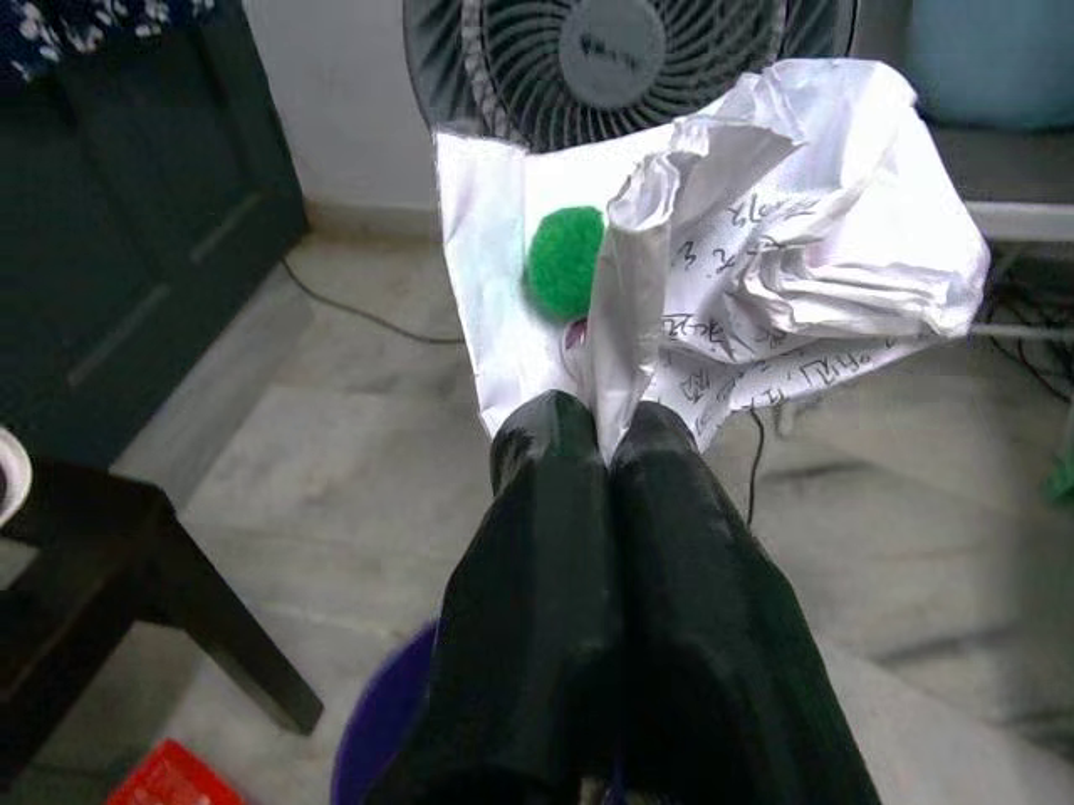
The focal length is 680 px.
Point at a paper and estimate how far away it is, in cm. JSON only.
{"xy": [792, 247], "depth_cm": 10.4}
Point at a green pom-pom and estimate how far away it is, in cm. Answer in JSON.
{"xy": [561, 260], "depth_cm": 11.7}
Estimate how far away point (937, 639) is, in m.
0.814
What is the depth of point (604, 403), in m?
0.093
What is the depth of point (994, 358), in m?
1.095
